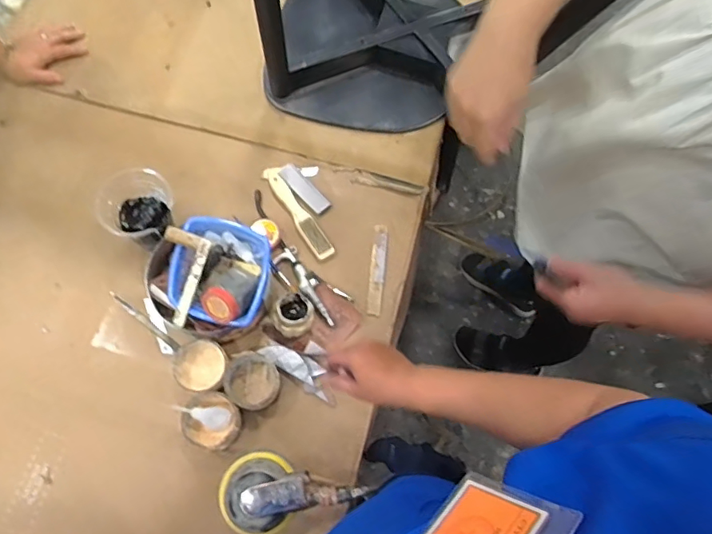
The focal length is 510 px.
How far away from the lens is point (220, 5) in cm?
105.5

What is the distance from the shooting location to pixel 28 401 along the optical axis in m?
0.779

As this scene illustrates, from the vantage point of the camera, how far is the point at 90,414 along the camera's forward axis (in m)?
0.782

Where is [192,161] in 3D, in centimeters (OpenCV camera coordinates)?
(-30.6, -19.7, 93.6)

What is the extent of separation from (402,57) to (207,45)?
396 mm

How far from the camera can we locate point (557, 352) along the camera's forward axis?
1.345 metres

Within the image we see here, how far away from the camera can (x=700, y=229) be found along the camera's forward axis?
1.951 feet

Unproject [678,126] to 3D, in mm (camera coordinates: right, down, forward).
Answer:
(333, -145, 538)

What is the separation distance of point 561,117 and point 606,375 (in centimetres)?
108.9

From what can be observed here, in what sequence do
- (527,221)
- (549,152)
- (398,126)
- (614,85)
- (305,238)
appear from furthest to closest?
(398,126)
(305,238)
(527,221)
(549,152)
(614,85)

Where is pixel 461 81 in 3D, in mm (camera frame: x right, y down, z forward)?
(111, -196, 539)

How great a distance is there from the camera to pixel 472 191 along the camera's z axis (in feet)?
5.342

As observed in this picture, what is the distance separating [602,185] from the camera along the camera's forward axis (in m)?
0.649

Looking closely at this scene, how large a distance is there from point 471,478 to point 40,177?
0.912 meters

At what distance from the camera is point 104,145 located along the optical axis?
924 mm

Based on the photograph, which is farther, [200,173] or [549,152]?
[200,173]

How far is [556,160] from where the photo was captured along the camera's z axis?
674 mm

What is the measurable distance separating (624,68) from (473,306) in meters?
1.026

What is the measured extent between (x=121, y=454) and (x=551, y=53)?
0.900 m

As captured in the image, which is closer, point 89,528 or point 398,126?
point 89,528

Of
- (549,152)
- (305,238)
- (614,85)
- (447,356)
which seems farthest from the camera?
(447,356)

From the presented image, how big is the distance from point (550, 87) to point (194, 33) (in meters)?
0.720

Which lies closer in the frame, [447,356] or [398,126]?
[398,126]
